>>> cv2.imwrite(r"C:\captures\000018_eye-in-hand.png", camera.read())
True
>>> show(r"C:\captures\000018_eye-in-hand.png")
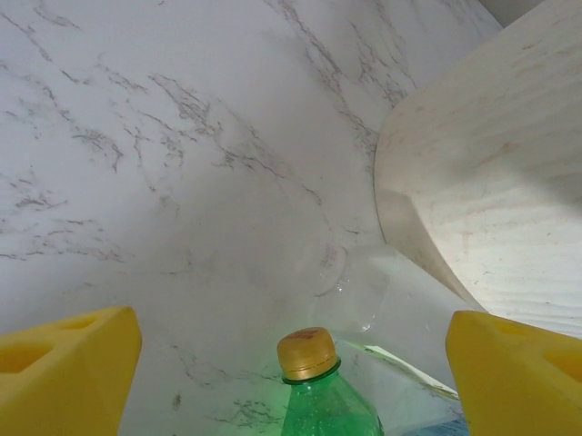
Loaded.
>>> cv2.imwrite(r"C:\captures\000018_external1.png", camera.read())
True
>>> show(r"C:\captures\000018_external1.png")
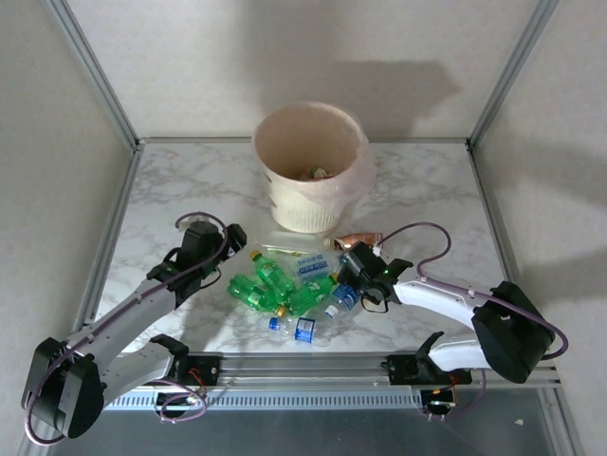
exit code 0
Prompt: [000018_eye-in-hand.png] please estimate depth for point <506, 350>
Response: 7.0 centimetres

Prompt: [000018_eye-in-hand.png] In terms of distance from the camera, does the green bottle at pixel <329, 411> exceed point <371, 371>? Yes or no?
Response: no

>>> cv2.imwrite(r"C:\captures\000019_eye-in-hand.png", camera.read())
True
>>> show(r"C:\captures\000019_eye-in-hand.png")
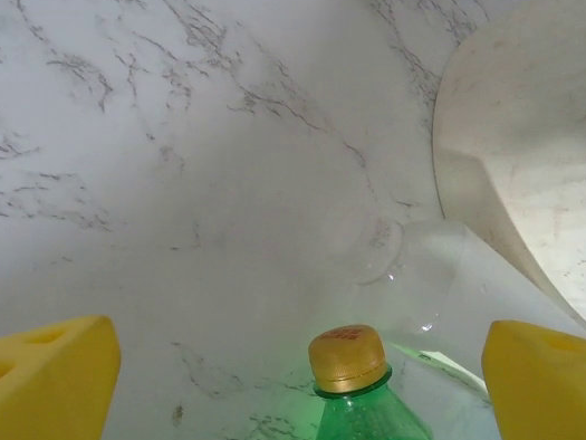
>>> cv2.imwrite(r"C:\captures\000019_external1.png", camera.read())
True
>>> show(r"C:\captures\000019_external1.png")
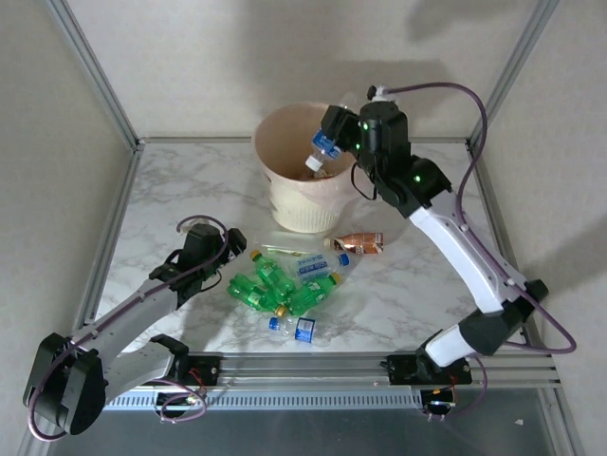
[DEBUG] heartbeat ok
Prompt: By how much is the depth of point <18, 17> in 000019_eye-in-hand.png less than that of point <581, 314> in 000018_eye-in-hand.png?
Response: 2.9 centimetres

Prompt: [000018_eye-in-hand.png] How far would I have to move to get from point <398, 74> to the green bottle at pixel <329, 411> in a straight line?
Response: 28.1 centimetres

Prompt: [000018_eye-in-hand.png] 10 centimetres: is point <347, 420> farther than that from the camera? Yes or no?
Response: yes

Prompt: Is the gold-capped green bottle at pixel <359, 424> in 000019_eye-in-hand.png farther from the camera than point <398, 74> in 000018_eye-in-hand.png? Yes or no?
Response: no

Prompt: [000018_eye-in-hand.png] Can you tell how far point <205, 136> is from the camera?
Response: 21.5 centimetres

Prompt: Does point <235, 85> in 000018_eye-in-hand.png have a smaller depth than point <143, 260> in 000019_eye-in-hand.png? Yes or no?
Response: no

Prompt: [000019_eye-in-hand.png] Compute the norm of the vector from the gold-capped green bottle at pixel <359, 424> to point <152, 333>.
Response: 8.8 centimetres

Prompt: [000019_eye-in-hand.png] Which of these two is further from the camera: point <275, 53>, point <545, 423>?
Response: point <275, 53>

